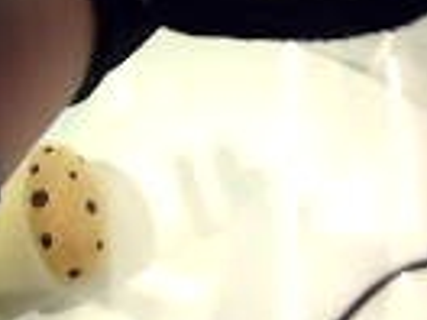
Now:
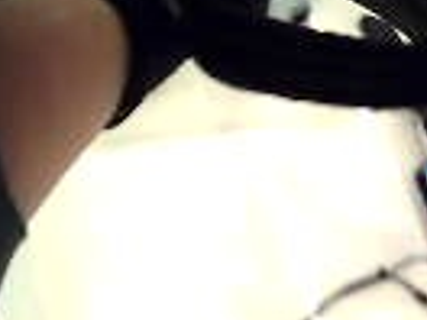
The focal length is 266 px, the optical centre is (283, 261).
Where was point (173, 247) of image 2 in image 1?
[287, 142]
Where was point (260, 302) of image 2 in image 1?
[351, 232]
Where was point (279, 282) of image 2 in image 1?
[370, 221]
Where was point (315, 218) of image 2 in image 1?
[408, 180]
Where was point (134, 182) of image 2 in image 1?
[262, 68]
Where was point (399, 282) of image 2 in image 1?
out of view
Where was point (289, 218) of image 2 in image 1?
[390, 169]
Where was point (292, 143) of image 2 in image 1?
[403, 112]
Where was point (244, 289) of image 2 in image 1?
[341, 213]
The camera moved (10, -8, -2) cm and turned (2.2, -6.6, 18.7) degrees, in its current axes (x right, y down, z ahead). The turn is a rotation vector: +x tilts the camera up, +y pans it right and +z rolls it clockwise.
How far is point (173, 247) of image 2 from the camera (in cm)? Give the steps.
In image 1: (287, 142)
Lens distortion: too large to triangulate
Estimated depth ~ 23.6 cm
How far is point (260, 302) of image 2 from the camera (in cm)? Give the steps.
In image 1: (351, 232)
Lens distortion: small
Corrected for the turn = (351, 232) rotated by (-2.2, 6.6, -18.7) degrees = (372, 215)
Parallax in x = 372 - 260 = 112 px
Pixels from centre = 372 - 283 = 89 px
Depth = (focal length * move right - pixels from centre * move ahead) / parallax = (266 * 10 - 89 * (-2)) / 112 = (2660 - (-178)) / 112 = 2838 / 112 = 25.3 cm
